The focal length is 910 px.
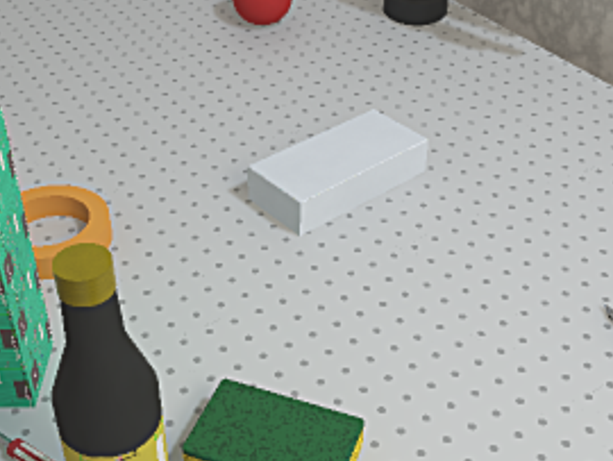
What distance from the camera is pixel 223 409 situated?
2.079ft

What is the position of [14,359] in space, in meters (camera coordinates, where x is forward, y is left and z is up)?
(0.637, 0.208, -0.092)

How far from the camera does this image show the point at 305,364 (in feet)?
2.329

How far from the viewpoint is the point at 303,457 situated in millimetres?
603

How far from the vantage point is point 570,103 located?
1.040 metres

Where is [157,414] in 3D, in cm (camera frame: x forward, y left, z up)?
(50.6, 8.4, -10.4)

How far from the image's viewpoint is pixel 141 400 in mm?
487

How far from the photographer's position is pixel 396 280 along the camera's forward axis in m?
0.792

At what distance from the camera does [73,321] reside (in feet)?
1.481

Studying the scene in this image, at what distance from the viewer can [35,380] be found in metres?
0.668
